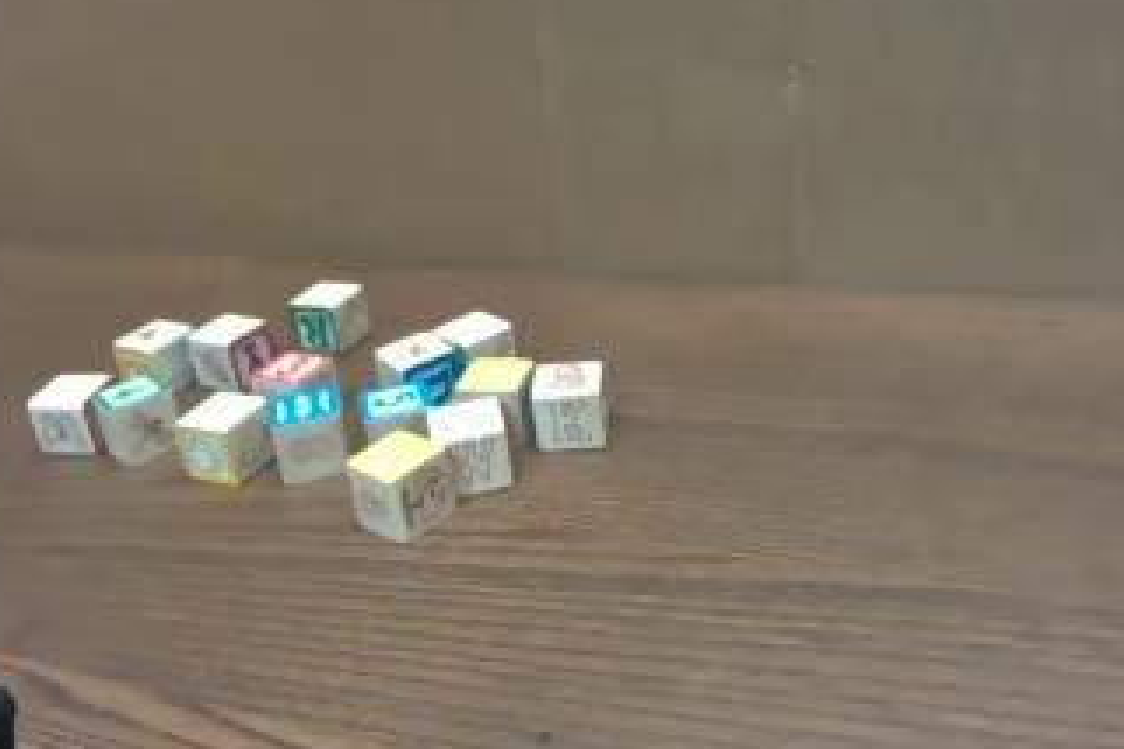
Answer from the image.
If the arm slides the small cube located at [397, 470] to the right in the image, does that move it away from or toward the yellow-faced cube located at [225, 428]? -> away from
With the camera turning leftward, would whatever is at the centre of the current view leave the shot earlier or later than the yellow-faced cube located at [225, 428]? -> earlier
